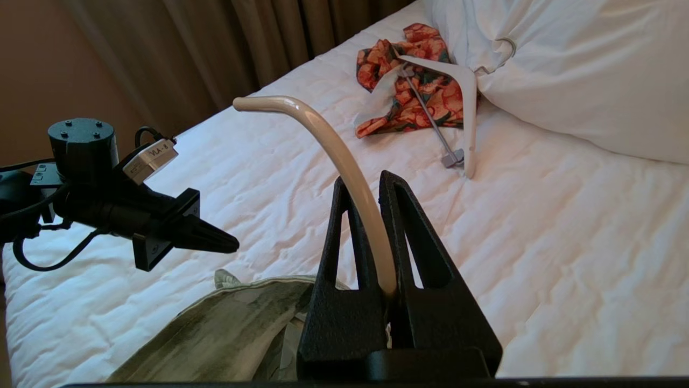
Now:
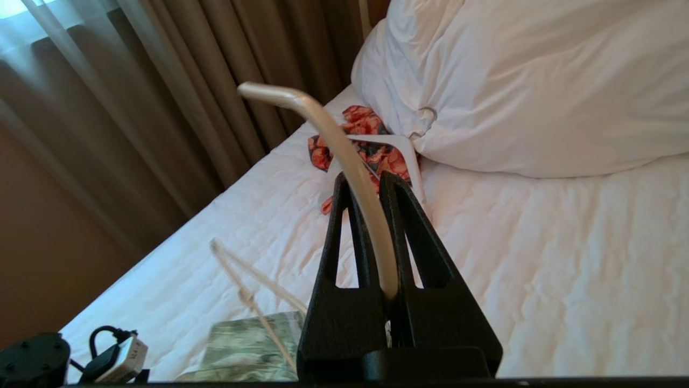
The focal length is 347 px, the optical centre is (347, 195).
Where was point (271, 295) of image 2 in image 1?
[284, 209]
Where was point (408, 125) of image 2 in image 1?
[478, 57]
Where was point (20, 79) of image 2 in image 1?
out of view
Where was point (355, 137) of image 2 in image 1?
[411, 59]
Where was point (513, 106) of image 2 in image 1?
[617, 57]
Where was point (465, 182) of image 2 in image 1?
[524, 138]
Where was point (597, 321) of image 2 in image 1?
[636, 326]
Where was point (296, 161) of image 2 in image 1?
[340, 74]
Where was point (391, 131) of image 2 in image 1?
[454, 61]
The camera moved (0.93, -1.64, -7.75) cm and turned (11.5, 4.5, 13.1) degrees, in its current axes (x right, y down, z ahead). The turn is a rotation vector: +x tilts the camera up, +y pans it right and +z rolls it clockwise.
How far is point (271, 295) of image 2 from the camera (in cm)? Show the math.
In image 1: (284, 209)
Lens distortion: small
With the camera's turn undone = (284, 209) rotated by (-11.5, -4.5, -13.1) degrees = (266, 299)
Parallax in x = 266 - 271 = -5 px, too small to triangulate
Estimated depth ≈ 78.0 cm
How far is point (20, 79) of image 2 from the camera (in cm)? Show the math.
In image 1: out of view, so can't triangulate
Estimated depth ≈ 118.6 cm
